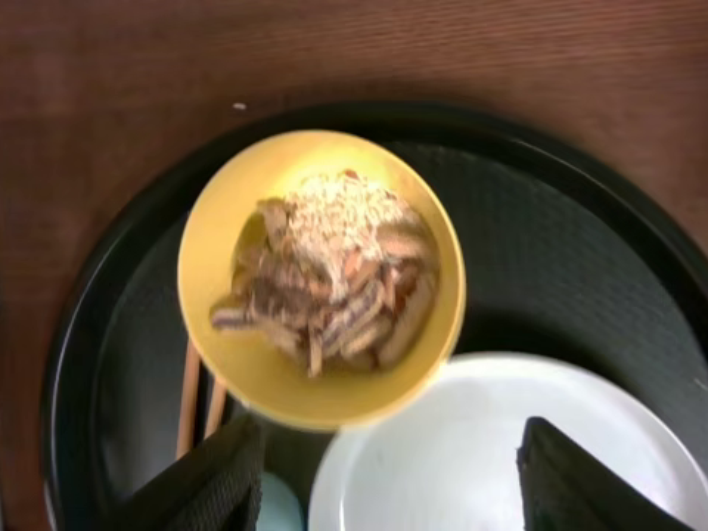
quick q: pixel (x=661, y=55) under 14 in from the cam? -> yes
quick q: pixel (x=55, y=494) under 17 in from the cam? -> yes
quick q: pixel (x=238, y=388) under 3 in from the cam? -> no
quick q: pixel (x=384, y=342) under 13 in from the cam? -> yes
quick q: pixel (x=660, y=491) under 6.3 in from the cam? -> no
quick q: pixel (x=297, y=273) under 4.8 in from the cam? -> no
